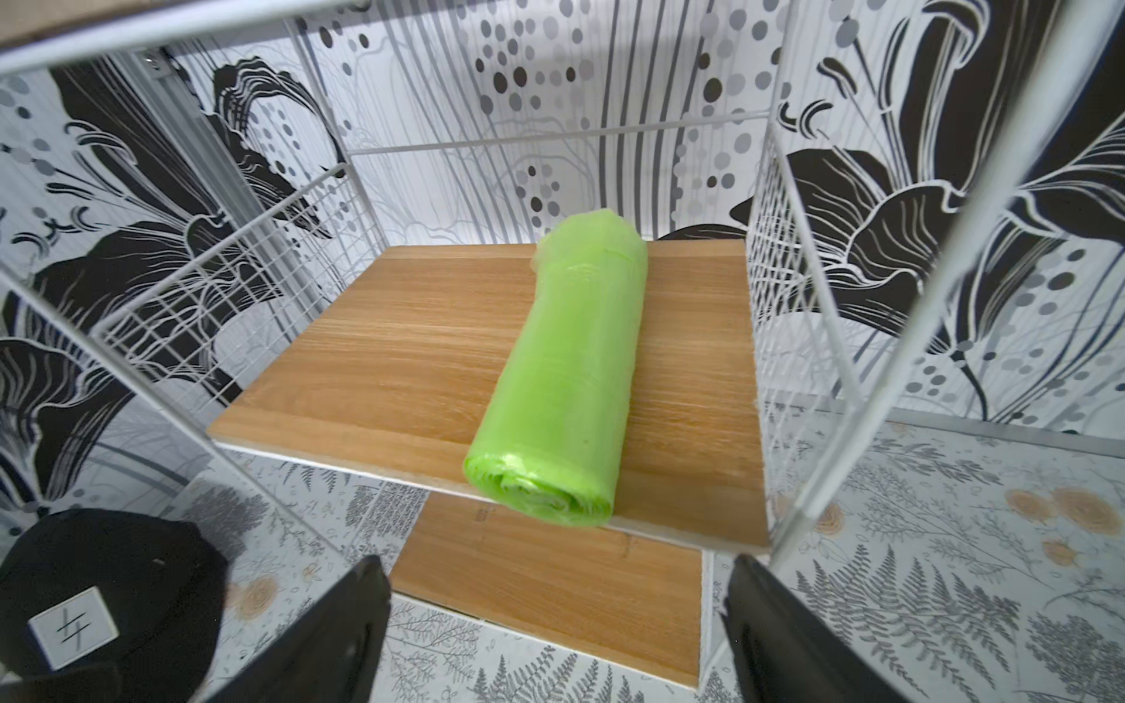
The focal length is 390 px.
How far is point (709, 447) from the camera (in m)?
0.163
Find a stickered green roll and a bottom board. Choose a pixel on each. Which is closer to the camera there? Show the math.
Stickered green roll: pixel (545, 452), depth ~ 12.9 cm
Bottom board: pixel (599, 591), depth ~ 35.0 cm
Compare the depths: 12.9 < 35.0
Answer: stickered green roll
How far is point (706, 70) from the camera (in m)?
0.319
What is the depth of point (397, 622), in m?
0.371
